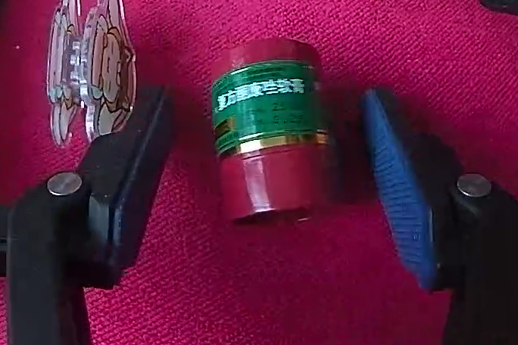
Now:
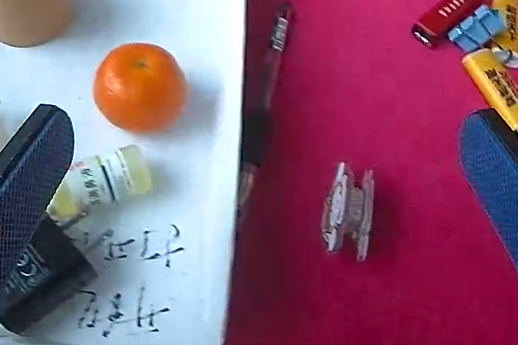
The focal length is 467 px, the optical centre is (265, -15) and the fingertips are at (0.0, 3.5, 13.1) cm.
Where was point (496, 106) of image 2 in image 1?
out of view
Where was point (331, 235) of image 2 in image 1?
[53, 101]
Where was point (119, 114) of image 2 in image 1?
out of view
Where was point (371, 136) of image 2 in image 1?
out of view
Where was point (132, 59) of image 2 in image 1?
out of view
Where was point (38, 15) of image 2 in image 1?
out of view
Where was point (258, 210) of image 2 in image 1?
out of view
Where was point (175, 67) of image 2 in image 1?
out of view
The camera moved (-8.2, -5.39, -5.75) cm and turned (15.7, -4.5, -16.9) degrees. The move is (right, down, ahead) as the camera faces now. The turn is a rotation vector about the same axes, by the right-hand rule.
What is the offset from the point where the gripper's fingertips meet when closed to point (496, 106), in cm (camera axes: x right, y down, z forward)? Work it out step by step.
In image 1: out of view, so can't triangulate
Depth ~ 23.2 cm
Right of the camera ~ 12.9 cm
Down from the camera ~ 6.8 cm
From the fingertips = (right, down, depth) - fingertips = (12.9, 6.8, 23.2) - (0.0, 3.5, 13.1) = (12.9, 3.3, 10.1) cm
Between the fingers? no
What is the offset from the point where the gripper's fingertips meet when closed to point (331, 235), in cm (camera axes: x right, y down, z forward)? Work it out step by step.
In image 1: (53, 101)
Lens distortion: too large to triangulate
Depth ~ 16.6 cm
Right of the camera ~ 2.6 cm
Down from the camera ~ 10.0 cm
From the fingertips = (right, down, depth) - fingertips = (2.6, 10.0, 16.6) - (0.0, 3.5, 13.1) = (2.6, 6.5, 3.5) cm
Between the fingers? no
